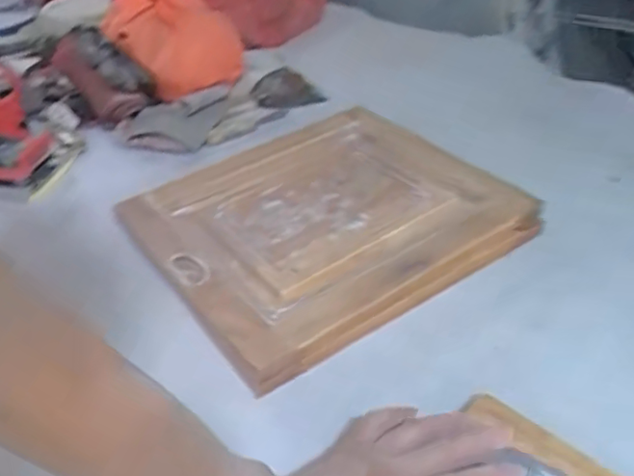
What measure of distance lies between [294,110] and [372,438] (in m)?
0.636

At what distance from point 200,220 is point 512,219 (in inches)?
13.35

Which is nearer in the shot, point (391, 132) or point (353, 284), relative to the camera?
point (353, 284)

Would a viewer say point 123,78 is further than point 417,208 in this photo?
Yes

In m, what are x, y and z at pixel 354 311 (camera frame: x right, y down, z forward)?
(0.034, 0.068, 0.573)

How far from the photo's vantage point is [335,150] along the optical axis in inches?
31.57

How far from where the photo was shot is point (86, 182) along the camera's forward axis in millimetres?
895

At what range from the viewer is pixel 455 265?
633mm

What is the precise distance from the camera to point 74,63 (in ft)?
2.961

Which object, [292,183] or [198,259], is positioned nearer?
[198,259]

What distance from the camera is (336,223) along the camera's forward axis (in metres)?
0.674

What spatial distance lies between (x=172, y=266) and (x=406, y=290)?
23.2cm

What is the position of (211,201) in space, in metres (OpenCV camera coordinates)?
(-0.123, -0.042, 0.726)

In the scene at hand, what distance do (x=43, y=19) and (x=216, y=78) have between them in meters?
1.515

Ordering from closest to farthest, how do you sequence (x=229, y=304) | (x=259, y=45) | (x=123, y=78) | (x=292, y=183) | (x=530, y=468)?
(x=530, y=468) < (x=229, y=304) < (x=292, y=183) < (x=123, y=78) < (x=259, y=45)

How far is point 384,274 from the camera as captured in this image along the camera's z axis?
604 mm

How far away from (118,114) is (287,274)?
1.437 feet

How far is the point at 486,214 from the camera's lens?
668mm

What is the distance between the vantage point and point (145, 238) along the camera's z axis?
2.186ft

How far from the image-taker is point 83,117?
0.914 metres

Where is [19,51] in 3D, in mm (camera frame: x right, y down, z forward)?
(-477, -299, 997)

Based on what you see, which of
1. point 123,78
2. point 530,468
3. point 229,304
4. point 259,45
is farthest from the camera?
point 259,45

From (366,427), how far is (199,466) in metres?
0.146
